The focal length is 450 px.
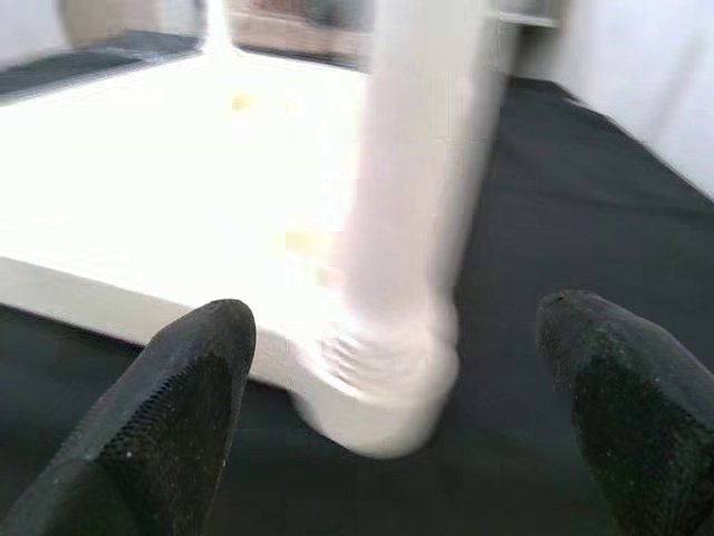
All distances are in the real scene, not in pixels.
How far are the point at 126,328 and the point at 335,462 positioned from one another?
10.9cm

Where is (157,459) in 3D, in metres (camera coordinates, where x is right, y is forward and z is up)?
(-0.027, 0.061, -0.026)

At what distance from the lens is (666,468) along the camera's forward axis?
0.063 meters

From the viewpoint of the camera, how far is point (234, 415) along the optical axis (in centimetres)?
8.5

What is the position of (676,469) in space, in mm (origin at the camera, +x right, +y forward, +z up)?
(43, 61, -27)

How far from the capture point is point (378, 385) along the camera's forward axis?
0.174 meters

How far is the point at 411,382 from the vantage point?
0.175 m

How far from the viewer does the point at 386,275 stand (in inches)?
5.87

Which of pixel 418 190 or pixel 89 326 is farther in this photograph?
pixel 89 326

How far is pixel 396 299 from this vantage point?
6.10 inches

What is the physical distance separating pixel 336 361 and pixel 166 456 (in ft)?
0.371

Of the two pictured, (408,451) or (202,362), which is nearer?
(202,362)

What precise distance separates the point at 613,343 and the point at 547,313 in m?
0.024

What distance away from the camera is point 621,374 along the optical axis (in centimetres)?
7.1

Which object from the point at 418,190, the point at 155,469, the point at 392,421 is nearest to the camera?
the point at 155,469

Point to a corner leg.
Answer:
[414,168]

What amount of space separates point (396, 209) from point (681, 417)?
0.295ft

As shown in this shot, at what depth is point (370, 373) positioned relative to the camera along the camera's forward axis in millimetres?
171
